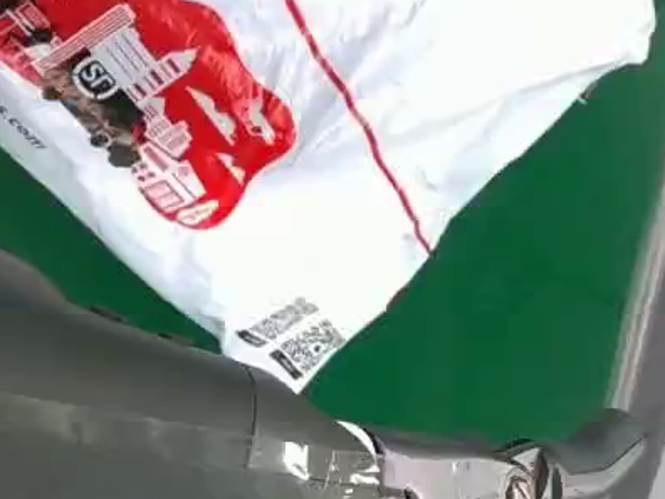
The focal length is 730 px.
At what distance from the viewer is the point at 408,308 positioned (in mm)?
505

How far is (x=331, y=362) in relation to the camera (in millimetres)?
480

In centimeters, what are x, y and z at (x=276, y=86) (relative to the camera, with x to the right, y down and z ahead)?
(-2.2, -6.8, 31.6)

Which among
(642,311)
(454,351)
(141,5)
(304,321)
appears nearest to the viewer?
(141,5)

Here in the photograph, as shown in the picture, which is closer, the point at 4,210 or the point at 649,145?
the point at 4,210

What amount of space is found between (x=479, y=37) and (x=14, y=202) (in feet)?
0.754

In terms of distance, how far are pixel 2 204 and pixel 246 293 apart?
0.361ft

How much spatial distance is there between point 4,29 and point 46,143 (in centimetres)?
4.6

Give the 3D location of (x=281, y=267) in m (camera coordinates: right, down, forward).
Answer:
(-0.024, 0.009, 0.373)

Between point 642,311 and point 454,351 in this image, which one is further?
point 642,311

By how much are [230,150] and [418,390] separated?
30.1 centimetres

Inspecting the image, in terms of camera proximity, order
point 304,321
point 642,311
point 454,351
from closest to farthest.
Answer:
1. point 304,321
2. point 454,351
3. point 642,311

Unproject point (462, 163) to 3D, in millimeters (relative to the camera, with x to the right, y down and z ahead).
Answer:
(76, -50, 417)

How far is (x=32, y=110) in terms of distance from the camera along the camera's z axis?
283mm

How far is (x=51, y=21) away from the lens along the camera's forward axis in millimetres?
266

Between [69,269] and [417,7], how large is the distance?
7.96 inches

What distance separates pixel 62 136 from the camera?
29.2cm

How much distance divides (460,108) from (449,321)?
0.663ft

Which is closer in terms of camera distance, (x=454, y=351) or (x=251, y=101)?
(x=251, y=101)

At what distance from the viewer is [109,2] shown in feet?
0.892

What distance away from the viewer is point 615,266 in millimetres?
670

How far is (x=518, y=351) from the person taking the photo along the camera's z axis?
0.621 meters

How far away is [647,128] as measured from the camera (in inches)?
23.72
